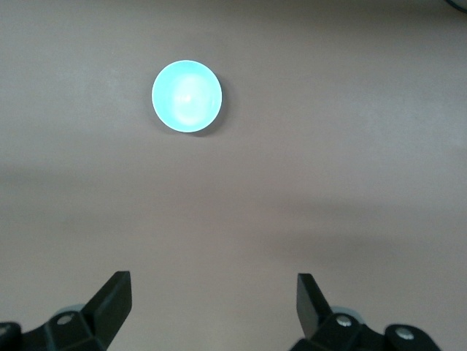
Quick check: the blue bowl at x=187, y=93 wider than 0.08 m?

yes

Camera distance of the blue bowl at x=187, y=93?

Roughly 0.516 m from the viewpoint.

